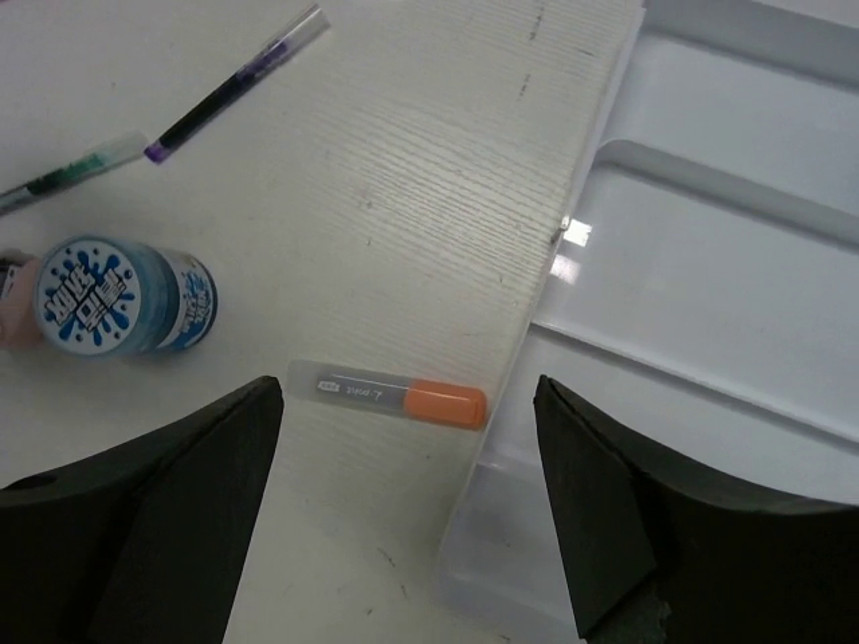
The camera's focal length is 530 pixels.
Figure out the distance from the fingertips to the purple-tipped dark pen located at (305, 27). approx 272mm
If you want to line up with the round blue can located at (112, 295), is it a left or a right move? Pretty sure it's left.
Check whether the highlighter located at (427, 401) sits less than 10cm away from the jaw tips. No
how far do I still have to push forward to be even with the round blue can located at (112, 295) Still 98mm.
